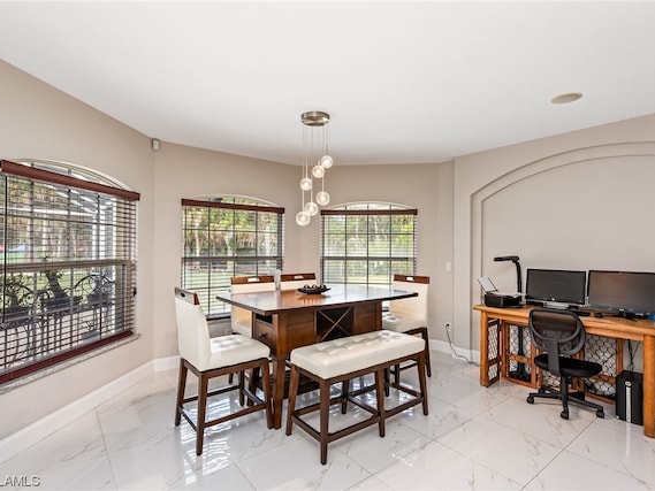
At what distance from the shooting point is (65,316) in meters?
2.86

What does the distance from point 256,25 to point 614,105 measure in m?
2.78

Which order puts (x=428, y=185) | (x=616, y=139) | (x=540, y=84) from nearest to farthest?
1. (x=540, y=84)
2. (x=616, y=139)
3. (x=428, y=185)

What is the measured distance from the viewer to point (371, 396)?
329cm

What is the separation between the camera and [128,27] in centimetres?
187

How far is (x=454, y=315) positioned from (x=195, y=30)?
4.03m

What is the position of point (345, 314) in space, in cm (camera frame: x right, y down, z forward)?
(16, 60, 315)

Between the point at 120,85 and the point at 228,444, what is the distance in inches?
103

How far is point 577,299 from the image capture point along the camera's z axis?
130 inches

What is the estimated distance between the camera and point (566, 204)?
3.60 metres

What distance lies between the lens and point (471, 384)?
361 cm

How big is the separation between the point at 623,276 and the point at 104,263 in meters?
4.49

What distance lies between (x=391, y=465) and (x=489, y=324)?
6.32 ft

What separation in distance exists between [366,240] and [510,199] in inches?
73.2

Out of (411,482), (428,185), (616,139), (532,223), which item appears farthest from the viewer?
(428,185)

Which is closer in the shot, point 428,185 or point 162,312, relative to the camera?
point 162,312

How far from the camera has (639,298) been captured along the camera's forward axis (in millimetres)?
2964

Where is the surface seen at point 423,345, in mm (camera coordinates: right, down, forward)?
(746, 779, 2824)

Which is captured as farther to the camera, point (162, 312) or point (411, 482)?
point (162, 312)

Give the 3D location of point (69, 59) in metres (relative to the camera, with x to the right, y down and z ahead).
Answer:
(-1.57, -1.13, 2.23)

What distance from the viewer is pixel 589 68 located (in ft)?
7.41

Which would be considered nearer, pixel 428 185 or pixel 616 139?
pixel 616 139

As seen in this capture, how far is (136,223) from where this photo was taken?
3.61 m
